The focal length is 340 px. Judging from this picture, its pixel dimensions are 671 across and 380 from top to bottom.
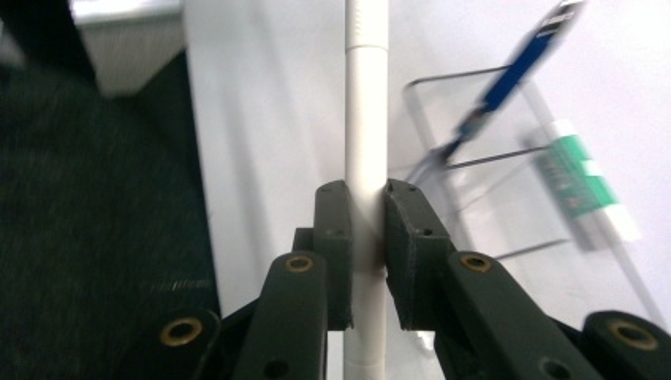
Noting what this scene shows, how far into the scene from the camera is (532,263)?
0.236m

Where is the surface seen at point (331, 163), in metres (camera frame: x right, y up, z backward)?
(-0.002, 0.019, -0.250)

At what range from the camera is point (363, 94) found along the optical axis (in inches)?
3.97

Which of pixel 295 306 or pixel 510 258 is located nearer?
pixel 295 306

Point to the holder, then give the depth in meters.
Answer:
(489,182), 0.257 meters

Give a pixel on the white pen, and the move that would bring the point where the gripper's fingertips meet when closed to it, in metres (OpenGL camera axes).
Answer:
(364, 119), offset (0.000, 0.029, 0.012)

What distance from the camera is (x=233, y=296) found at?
0.690 ft

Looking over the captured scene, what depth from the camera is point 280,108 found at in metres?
0.263

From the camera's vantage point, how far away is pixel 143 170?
257 millimetres

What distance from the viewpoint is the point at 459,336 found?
0.067 m

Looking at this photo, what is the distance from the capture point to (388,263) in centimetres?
9.5

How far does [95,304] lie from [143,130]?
0.140 metres

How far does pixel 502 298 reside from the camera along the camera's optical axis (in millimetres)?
60

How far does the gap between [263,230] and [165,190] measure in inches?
3.33

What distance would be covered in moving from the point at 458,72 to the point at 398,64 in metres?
0.053

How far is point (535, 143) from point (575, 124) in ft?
0.149

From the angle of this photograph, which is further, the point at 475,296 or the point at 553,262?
the point at 553,262

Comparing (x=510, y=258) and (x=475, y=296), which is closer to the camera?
(x=475, y=296)

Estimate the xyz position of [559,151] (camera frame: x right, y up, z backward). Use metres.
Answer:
(0.165, 0.029, -0.250)
